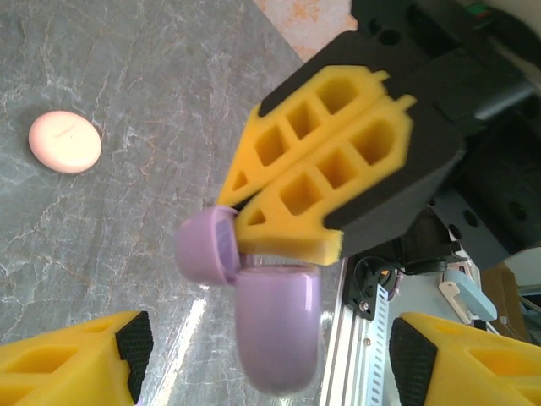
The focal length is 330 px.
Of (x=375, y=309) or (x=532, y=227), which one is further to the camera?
(x=375, y=309)

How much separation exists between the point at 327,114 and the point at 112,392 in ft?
0.291

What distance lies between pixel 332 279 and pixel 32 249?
35.1cm

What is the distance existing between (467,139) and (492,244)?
4.2cm

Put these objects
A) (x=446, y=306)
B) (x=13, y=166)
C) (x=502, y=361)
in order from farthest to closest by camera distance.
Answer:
(x=446, y=306) → (x=13, y=166) → (x=502, y=361)

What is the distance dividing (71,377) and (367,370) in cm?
47.3

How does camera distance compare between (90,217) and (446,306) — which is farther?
(446,306)

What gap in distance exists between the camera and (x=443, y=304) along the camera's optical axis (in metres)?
0.700

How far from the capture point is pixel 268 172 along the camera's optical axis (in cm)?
10.0

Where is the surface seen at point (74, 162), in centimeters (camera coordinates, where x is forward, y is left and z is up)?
(25.4, 14.8, 3.2)

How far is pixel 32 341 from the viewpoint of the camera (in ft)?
0.235

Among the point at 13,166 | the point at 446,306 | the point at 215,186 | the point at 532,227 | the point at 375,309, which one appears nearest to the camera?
the point at 532,227

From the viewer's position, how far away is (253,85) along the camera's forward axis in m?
0.460

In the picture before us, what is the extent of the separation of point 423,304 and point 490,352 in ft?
2.111

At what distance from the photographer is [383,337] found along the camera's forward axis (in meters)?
0.508

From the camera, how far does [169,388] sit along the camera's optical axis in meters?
0.273

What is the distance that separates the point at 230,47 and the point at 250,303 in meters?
0.441

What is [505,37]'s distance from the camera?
0.289 feet

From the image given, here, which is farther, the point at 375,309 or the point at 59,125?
the point at 375,309

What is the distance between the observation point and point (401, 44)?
0.308ft

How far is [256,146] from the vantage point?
0.105m

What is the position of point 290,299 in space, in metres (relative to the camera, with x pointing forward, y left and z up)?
(0.078, -0.006, -0.022)

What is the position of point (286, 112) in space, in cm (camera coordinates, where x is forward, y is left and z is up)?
(10.2, -0.6, 2.8)
